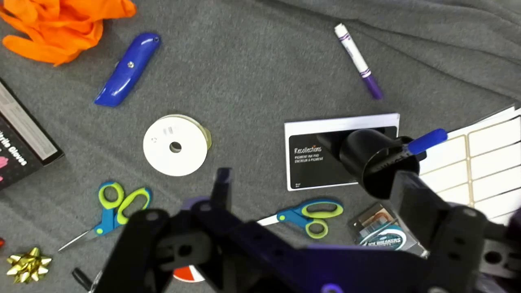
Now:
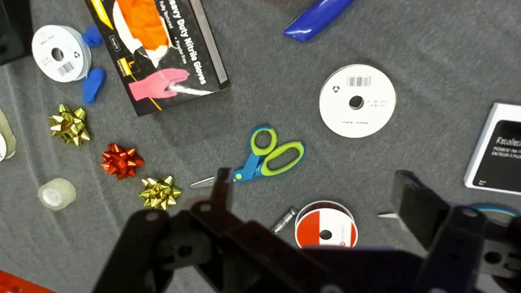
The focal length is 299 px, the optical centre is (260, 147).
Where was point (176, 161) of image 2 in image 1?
[37, 232]
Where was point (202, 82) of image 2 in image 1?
[23, 163]
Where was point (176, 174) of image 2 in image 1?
[41, 244]
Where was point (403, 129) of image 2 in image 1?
[226, 158]
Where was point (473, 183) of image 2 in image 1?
[292, 187]
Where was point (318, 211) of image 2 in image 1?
hidden
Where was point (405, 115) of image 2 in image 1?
[223, 146]
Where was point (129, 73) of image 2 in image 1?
out of view
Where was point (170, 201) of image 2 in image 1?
[41, 270]
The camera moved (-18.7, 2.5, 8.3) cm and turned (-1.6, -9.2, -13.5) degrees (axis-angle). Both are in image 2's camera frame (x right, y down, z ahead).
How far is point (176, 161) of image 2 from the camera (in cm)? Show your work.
Match in image 1: (37, 232)
Lens distortion: small
Without the rotation = (37, 232) rotated by (1.6, 9.2, 13.5) degrees = (94, 172)
Disparity in x = 94 - 176 = -82 px
Pixels from centre = 94 - 260 = -166 px
Depth = (focal length * move right - pixels from centre * move ahead) / disparity = (299 * (-18.7) - (-166) * 8.3) / (-82) = (-5591.3 - (-1377.8)) / (-82) = -4213.5 / (-82) = 51.4 cm
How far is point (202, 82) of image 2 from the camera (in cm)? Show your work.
Match in image 1: (23, 163)
Lens distortion: small
Without the rotation = (23, 163) rotated by (1.6, 9.2, 13.5) degrees = (96, 109)
Disparity in x = 96 - 202 = -106 px
Pixels from centre = 96 - 260 = -164 px
Depth = (focal length * move right - pixels from centre * move ahead) / disparity = (299 * (-18.7) - (-164) * 8.3) / (-106) = (-5591.3 - (-1361.2)) / (-106) = -4230.1 / (-106) = 39.9 cm
